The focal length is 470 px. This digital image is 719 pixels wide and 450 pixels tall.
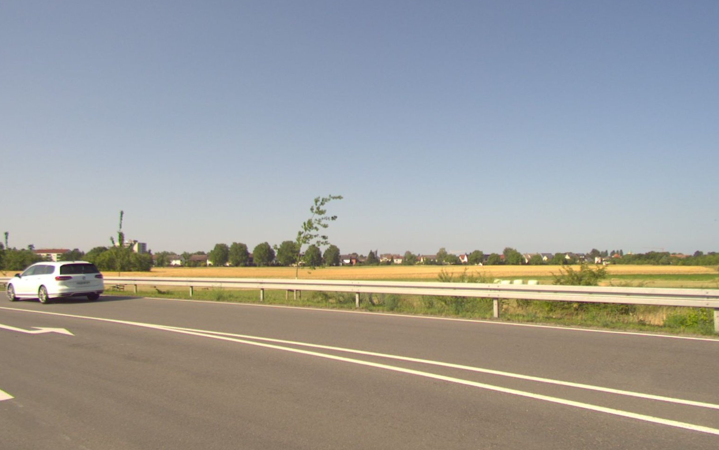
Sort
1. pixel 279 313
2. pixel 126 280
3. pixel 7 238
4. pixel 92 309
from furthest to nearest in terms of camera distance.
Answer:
1. pixel 7 238
2. pixel 126 280
3. pixel 92 309
4. pixel 279 313

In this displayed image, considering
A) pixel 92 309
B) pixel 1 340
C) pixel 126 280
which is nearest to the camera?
pixel 1 340

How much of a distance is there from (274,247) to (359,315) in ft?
32.2

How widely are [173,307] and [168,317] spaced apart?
9.40 ft

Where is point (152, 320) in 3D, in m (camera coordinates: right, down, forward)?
(-5.09, 2.28, 11.54)

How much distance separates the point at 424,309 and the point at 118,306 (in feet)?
32.4

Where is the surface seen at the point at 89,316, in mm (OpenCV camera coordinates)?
(-7323, 2414, 12807)

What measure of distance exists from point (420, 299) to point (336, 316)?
2750 millimetres

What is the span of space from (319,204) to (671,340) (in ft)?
49.4

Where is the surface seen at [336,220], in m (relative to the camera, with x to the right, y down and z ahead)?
(-1.03, -0.21, 20.98)

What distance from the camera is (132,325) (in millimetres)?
10621

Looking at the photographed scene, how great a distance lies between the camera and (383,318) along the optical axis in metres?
10.8

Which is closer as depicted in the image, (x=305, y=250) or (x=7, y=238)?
(x=305, y=250)

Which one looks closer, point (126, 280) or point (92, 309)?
point (92, 309)

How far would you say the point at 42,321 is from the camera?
472 inches

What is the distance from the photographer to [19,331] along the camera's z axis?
10251 millimetres

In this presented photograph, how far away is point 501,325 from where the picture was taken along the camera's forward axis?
9.25 meters

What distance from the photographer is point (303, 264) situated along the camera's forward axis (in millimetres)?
21056

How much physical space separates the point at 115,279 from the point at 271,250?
6.05 m

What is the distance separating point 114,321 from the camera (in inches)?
454

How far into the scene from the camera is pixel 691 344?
23.2ft

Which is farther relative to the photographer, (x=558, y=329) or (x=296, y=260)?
(x=296, y=260)

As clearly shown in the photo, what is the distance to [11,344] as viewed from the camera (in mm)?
8637
